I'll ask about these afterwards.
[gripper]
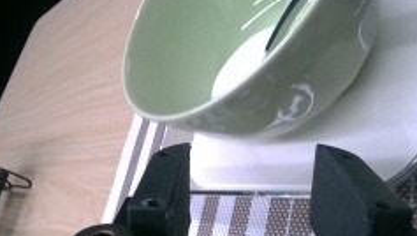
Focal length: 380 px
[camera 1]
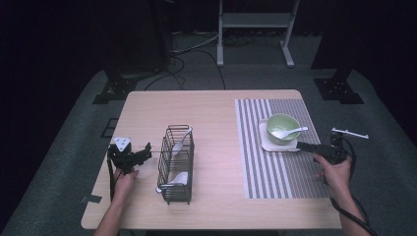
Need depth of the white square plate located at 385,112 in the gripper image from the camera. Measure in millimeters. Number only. 155
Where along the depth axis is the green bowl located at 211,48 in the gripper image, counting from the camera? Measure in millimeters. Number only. 217
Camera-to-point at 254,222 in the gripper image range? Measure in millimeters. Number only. 181
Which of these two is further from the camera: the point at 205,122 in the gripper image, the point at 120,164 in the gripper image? point at 120,164 in the gripper image
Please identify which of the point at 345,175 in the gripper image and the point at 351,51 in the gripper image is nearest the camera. point at 345,175 in the gripper image
